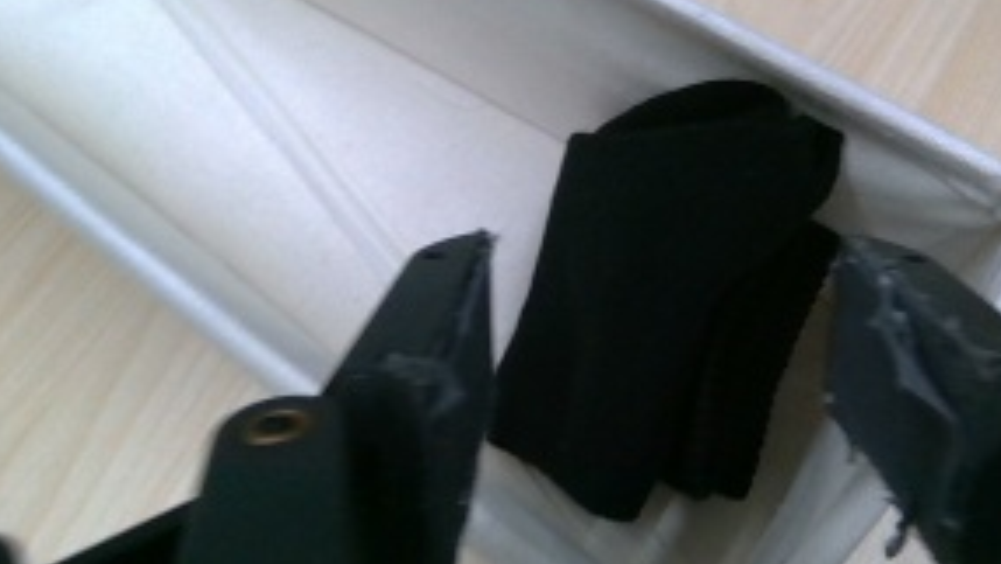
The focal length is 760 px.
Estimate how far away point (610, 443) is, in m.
0.186
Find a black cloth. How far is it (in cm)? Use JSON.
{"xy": [684, 264], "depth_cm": 16.8}
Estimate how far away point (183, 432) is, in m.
0.237
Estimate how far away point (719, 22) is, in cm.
15.1
